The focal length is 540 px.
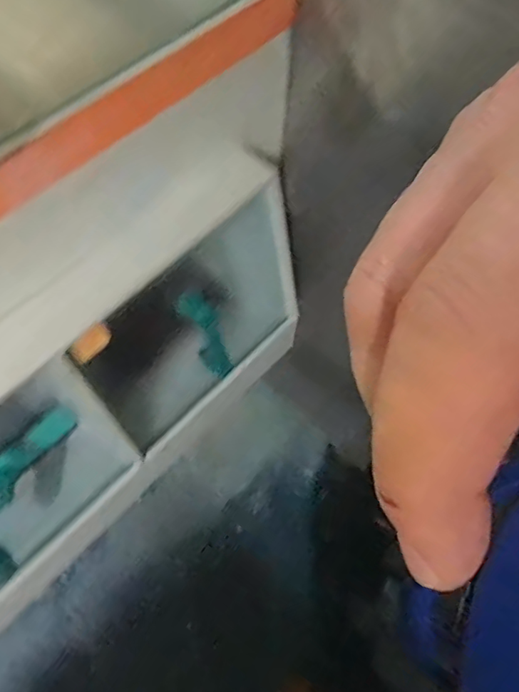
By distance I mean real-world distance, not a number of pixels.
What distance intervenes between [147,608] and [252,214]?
1027 mm

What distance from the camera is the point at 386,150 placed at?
600 millimetres

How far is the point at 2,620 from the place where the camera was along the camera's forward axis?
80.6 centimetres

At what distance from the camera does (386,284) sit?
97mm

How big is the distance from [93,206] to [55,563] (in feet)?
1.886

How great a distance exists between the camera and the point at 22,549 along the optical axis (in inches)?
31.67

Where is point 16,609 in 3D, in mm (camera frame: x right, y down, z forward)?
(-369, 400, 822)

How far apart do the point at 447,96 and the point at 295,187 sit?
0.263 m

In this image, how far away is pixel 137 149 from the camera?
59.4 centimetres

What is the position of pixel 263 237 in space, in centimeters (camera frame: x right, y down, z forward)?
(0.5, -15.2, 75.9)

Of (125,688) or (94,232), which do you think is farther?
(125,688)

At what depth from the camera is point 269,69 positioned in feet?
2.047

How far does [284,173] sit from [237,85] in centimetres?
12.5

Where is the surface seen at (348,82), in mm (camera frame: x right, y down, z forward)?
(93, -275, 565)

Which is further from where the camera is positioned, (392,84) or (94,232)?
(94,232)

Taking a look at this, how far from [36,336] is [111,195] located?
0.178 meters

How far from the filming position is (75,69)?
65.0cm

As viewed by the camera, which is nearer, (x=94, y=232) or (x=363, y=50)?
(x=363, y=50)

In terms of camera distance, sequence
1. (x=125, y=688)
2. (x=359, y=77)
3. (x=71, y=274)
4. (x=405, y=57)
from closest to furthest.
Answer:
(x=405, y=57) → (x=359, y=77) → (x=71, y=274) → (x=125, y=688)

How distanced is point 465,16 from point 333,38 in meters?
0.144

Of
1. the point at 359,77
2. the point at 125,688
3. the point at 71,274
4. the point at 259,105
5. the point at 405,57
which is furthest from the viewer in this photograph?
the point at 125,688

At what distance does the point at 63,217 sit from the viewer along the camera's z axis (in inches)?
23.03

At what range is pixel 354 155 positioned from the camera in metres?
0.633
